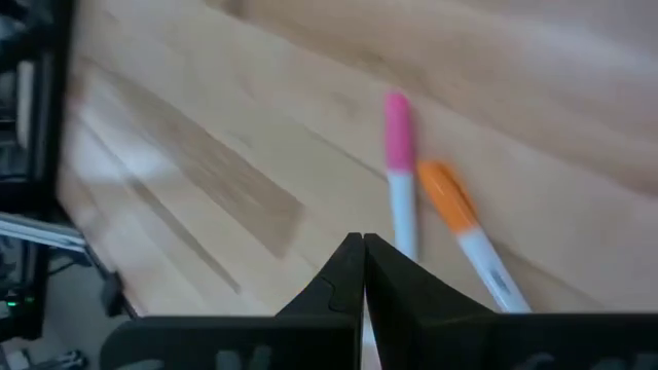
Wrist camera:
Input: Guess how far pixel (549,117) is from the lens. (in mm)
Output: 136 millimetres
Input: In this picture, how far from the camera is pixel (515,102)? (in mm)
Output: 143 millimetres
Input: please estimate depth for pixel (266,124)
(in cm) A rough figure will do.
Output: 23 centimetres
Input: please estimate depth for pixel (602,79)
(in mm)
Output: 125 millimetres
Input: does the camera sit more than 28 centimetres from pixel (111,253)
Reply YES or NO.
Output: YES
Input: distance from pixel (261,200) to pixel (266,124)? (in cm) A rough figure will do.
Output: 5 centimetres
